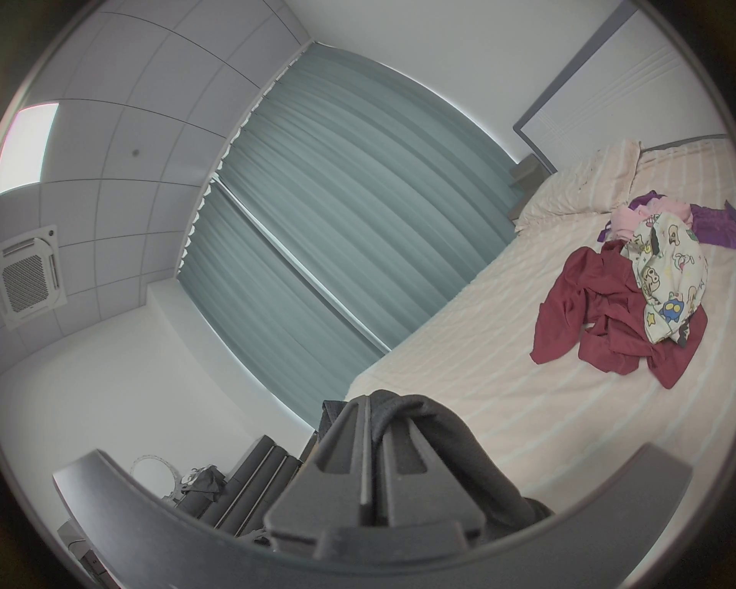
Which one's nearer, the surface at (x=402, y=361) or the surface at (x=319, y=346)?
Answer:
surface at (x=402, y=361)
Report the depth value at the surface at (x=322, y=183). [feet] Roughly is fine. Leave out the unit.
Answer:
5
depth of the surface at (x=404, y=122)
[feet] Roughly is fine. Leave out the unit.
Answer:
4
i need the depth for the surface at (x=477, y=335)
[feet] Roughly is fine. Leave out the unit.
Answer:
2
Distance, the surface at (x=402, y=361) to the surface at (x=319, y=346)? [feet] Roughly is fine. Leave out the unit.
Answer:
3
